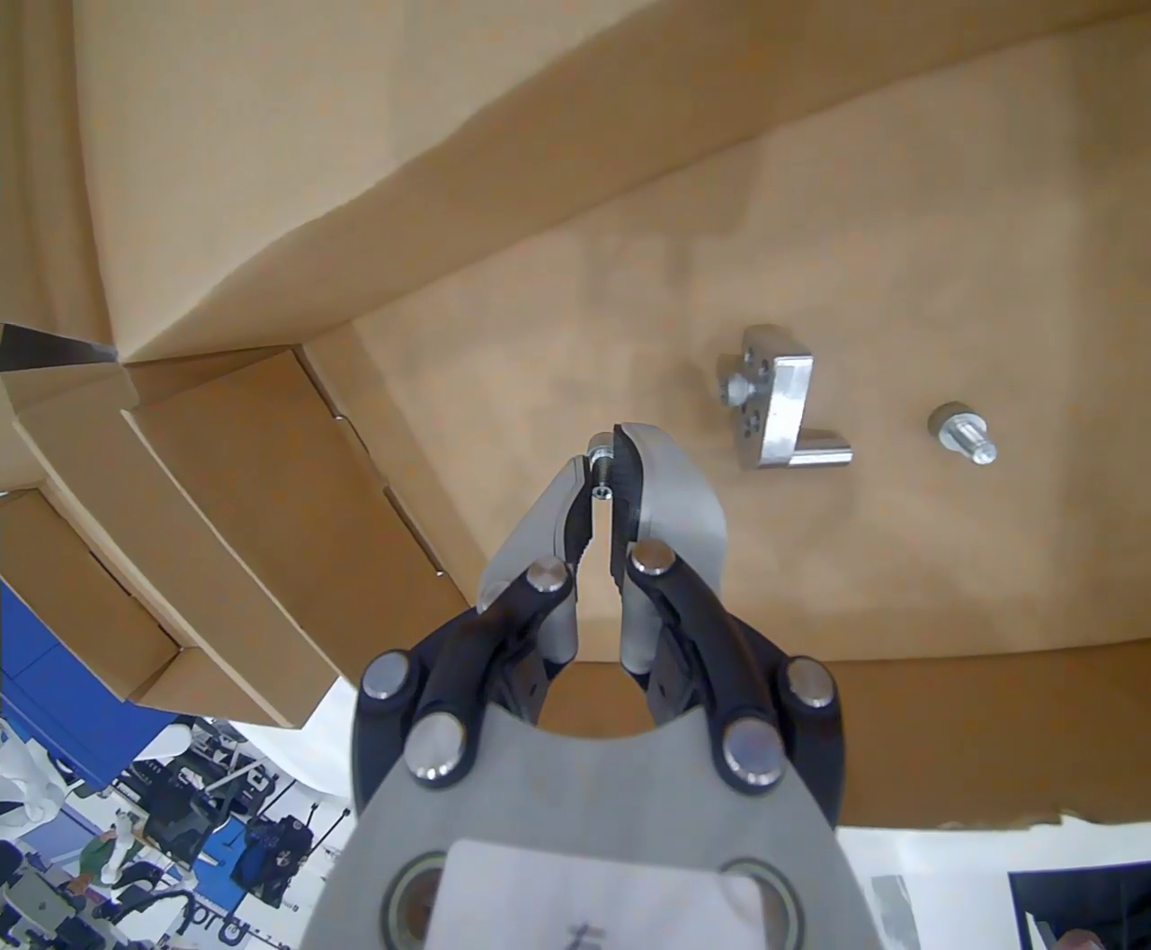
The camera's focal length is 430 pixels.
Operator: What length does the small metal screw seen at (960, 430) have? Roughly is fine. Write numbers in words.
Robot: Two centimetres.
